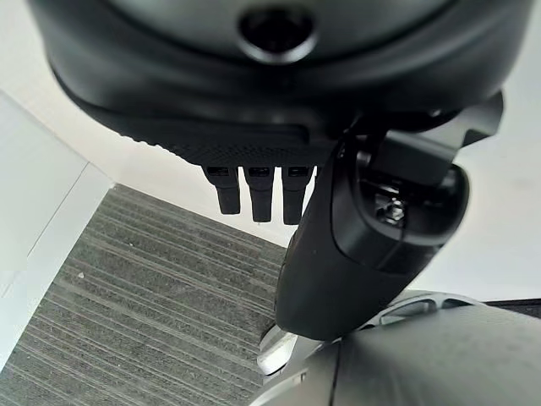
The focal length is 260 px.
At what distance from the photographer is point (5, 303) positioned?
473mm

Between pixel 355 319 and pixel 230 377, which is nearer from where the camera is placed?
pixel 355 319

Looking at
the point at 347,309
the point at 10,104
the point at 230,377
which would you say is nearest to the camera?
the point at 347,309

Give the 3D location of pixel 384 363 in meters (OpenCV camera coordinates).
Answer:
(0.030, 0.044, 0.076)

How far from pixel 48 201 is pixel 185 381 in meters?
0.435

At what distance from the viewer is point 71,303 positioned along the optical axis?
0.525 m

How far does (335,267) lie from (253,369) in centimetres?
54.3

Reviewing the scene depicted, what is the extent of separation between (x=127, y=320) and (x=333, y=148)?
611 mm

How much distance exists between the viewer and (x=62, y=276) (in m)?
0.541

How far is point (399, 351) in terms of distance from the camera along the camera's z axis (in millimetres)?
77

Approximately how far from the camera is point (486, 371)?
0.198ft

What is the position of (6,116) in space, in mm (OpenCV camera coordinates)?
(-415, -147, 374)

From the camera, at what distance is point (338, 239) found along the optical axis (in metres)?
0.063

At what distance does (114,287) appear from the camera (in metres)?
0.543

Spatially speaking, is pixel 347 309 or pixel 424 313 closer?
pixel 347 309

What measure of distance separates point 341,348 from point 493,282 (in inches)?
14.88

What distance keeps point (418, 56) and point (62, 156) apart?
2.061 ft

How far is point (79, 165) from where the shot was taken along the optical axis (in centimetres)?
52.6

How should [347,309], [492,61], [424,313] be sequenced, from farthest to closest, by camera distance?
[424,313]
[347,309]
[492,61]

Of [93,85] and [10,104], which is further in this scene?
[10,104]

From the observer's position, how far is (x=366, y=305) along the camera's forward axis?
7.6cm

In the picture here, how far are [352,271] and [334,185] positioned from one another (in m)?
0.023

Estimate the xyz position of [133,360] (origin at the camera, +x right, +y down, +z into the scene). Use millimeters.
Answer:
(-292, 287, 502)
